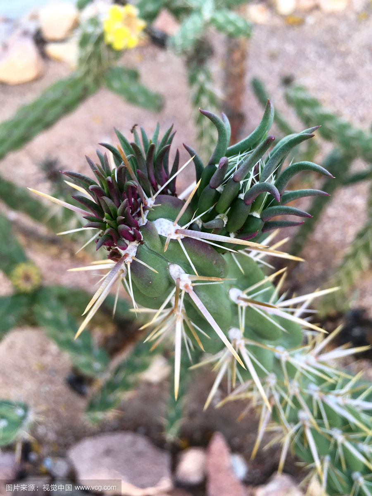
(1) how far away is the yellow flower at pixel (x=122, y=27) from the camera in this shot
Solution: 0.427 m.
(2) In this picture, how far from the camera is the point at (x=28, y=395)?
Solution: 0.453 m.
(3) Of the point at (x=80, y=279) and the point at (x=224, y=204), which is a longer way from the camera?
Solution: The point at (x=80, y=279).
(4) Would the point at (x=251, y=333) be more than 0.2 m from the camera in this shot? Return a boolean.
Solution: True
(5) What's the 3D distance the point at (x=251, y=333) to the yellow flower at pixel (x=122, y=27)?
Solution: 0.304 m.
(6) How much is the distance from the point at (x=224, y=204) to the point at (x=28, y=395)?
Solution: 0.327 m.
